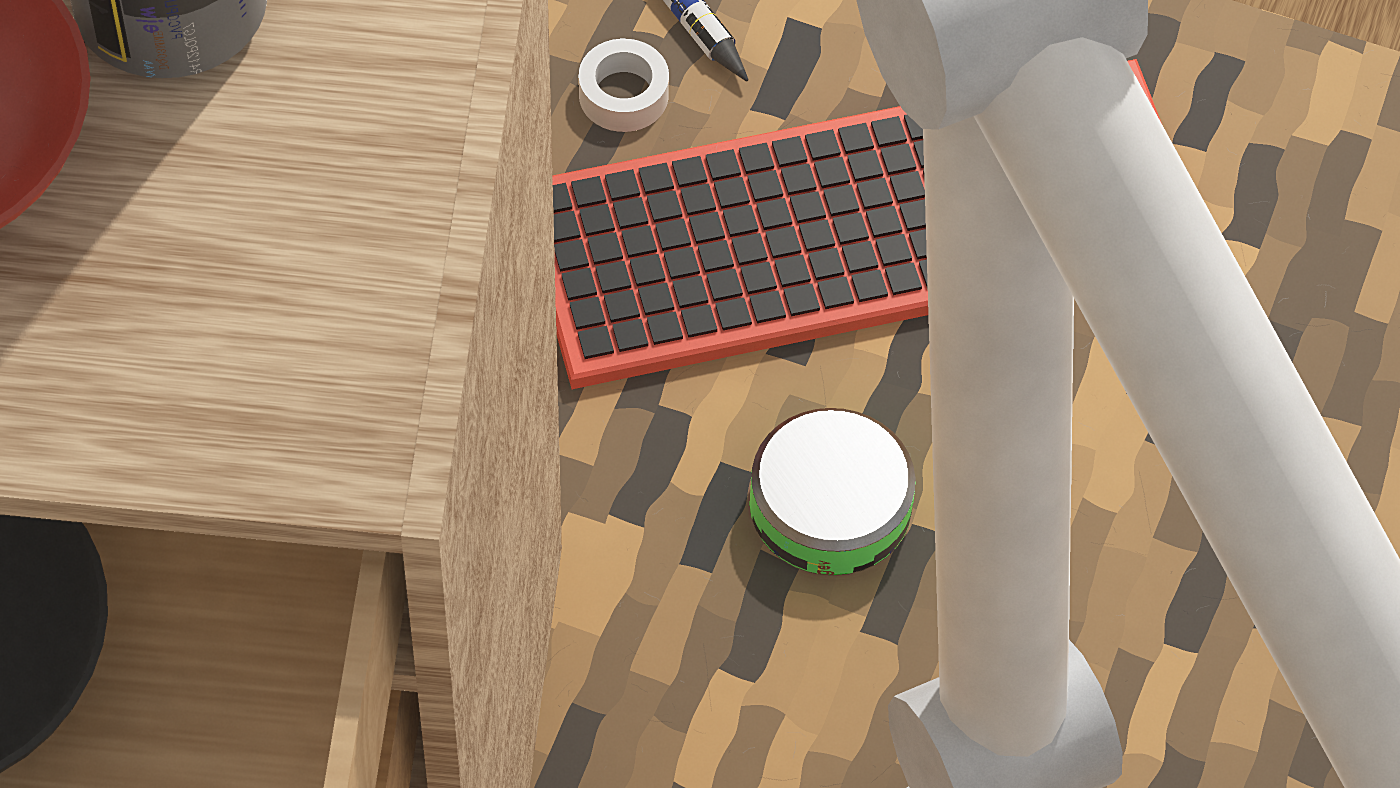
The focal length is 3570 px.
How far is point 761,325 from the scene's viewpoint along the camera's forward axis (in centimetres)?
191.2

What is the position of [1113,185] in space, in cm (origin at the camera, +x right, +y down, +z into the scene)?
(14.7, -7.4, 126.8)

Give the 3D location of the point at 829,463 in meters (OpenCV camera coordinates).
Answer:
(0.067, 0.036, 1.845)

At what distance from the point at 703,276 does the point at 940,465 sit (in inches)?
18.92

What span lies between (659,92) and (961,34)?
745mm

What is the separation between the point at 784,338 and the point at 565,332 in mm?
118

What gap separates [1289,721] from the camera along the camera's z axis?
1814 mm

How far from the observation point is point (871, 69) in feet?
6.621

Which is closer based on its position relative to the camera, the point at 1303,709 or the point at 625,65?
the point at 1303,709

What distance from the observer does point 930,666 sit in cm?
182.6

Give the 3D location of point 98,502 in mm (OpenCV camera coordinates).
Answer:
(-207, 37, 1229)

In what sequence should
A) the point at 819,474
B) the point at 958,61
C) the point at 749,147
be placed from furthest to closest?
the point at 749,147
the point at 819,474
the point at 958,61

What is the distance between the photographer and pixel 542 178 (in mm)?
1510

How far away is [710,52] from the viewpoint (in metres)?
2.008

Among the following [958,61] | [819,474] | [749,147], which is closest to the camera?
[958,61]

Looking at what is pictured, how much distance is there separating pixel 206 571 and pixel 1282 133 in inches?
34.10

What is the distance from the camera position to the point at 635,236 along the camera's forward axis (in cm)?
193.6

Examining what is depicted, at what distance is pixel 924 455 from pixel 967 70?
653 mm

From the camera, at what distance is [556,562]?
5.991ft

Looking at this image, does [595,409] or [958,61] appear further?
[595,409]

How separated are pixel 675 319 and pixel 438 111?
60.3 cm

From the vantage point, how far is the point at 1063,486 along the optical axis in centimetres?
147.2

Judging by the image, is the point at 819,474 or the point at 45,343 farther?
the point at 819,474
